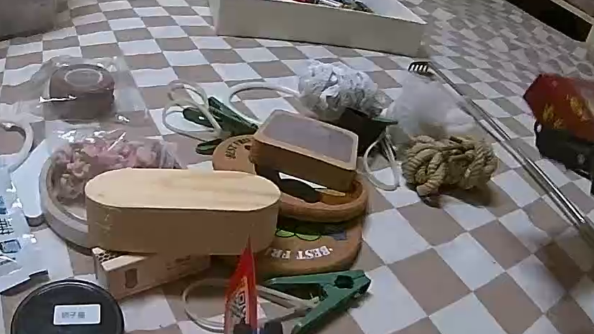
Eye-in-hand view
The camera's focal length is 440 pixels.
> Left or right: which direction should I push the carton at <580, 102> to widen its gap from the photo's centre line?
right
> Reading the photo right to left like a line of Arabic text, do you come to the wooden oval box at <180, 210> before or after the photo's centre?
after
